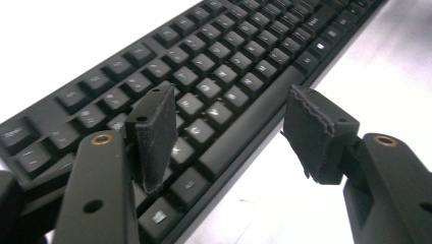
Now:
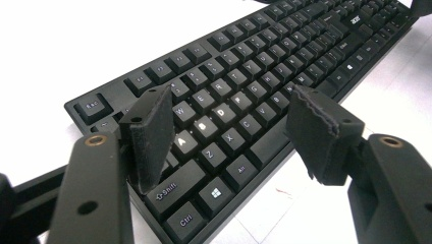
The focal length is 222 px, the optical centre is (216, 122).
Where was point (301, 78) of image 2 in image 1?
[262, 67]
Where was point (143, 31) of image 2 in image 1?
[84, 35]
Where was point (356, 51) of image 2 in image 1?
[328, 26]
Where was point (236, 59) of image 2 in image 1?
[185, 55]
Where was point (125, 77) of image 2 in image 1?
[55, 95]
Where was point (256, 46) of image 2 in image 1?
[208, 36]
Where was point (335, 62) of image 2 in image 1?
[303, 43]
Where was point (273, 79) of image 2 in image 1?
[229, 73]
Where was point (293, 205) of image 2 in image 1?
[259, 215]
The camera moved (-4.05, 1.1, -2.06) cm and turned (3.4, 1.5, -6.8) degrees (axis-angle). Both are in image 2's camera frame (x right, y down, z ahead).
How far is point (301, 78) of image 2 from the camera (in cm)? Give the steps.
Match in image 1: (262, 67)
Lens distortion: small
Without the rotation = (262, 67) rotated by (-3.4, -1.5, 6.8) degrees = (261, 86)
Parallax in x = 261 - 301 = -40 px
Pixels from centre = 261 - 216 = 45 px
Depth = (focal length · move right - pixels from centre · move ahead) / parallax = (222 · (-4.05) - 45 · (-2.06)) / (-40) = (-899.1 - (-92.7)) / (-40) = -806.4 / (-40) = 20.2 cm
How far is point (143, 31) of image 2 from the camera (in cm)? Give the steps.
Match in image 1: (84, 35)
Lens distortion: small
Without the rotation = (84, 35) rotated by (-3.4, -1.5, 6.8) degrees = (90, 34)
Parallax in x = 90 - 143 = -53 px
Pixels from centre = 90 - 216 = -126 px
Depth = (focal length · move right - pixels from centre · move ahead) / parallax = (222 · (-4.05) - (-126) · (-2.06)) / (-53) = (-899.1 - 259.56) / (-53) = -1158.66 / (-53) = 21.9 cm
